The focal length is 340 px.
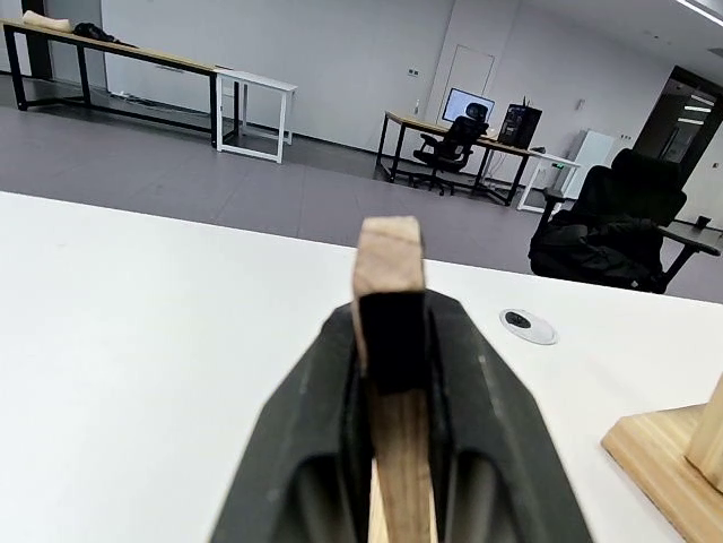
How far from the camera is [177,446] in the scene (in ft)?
0.60

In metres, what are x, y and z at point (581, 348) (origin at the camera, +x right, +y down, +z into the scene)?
(0.222, 0.064, 0.371)

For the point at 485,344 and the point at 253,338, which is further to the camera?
the point at 253,338

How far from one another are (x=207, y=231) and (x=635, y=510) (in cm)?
44.0

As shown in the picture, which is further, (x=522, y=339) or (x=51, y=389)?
(x=522, y=339)

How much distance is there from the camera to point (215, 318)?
27.4 centimetres

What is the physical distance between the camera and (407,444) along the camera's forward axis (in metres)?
0.08

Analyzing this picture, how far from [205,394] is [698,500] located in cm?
30.1

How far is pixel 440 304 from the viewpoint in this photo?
8.1cm

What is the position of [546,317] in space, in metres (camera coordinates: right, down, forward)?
(0.204, 0.033, 0.411)

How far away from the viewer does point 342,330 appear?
0.250ft

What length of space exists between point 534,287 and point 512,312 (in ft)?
0.33

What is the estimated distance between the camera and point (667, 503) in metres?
0.21

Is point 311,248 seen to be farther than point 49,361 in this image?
Yes

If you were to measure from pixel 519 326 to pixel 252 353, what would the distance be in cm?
27.7

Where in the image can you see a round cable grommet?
(528, 326)

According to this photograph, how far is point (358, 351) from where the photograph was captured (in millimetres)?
69

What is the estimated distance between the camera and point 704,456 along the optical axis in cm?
20.0
